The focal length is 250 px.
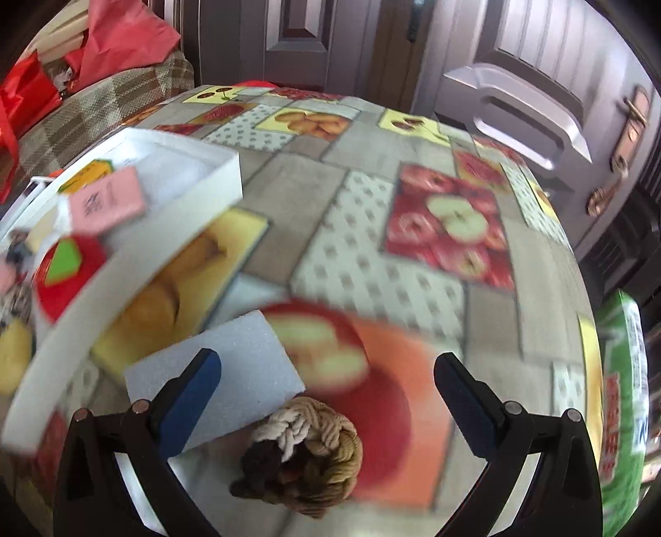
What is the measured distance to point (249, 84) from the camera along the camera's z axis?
2.070 ft

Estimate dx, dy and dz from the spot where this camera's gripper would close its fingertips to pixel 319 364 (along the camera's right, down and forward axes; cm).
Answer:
(-0.5, 0.9, 0.4)

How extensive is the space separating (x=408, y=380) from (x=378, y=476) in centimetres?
5.6

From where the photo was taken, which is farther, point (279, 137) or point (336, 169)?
point (279, 137)

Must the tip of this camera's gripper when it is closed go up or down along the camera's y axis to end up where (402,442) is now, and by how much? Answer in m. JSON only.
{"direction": "down", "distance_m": 0.049}

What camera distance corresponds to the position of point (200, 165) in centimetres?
19.9

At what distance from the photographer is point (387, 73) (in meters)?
0.424

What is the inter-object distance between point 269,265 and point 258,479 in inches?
5.10

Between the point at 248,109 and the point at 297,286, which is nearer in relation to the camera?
the point at 297,286

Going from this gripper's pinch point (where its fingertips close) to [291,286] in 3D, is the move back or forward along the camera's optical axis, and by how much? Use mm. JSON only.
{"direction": "forward", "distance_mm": 31}

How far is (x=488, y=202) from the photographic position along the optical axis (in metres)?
0.237

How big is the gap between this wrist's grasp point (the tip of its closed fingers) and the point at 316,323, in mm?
22

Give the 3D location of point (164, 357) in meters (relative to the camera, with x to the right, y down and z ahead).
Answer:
(-0.087, 0.042, 0.112)

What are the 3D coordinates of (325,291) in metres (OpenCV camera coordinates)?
(-0.001, 0.007, 0.161)

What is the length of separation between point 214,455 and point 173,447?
5.1 cm

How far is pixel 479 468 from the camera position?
0.317 feet

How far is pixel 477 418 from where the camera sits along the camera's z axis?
65 millimetres

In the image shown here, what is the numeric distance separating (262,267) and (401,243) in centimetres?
10.5

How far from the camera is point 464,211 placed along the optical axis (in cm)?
22.2

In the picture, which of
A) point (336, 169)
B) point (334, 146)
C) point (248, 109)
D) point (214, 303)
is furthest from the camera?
point (248, 109)

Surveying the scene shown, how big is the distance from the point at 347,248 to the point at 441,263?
2.88 inches

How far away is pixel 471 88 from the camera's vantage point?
443mm

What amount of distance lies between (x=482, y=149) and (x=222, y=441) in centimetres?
49.1

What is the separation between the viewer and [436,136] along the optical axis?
1.128 feet

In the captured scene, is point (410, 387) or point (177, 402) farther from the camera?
point (410, 387)

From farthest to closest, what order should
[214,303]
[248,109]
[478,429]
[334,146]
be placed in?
[248,109] → [334,146] → [214,303] → [478,429]

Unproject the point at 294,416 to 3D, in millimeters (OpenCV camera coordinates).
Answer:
(-15, 64, 106)
